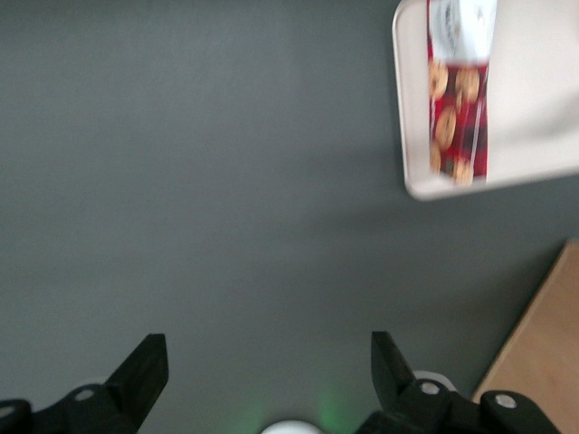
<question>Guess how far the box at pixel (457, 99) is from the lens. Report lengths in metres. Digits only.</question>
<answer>0.445</answer>
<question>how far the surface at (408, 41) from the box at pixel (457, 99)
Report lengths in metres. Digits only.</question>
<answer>0.099</answer>
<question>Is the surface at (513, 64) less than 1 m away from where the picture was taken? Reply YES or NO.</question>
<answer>YES.</answer>
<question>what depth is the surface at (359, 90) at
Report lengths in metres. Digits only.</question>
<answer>0.476</answer>
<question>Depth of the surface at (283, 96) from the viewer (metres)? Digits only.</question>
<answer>0.478</answer>
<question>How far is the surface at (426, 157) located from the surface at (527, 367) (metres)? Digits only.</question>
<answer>0.374</answer>
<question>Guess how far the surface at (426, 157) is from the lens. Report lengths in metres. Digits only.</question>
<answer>0.506</answer>
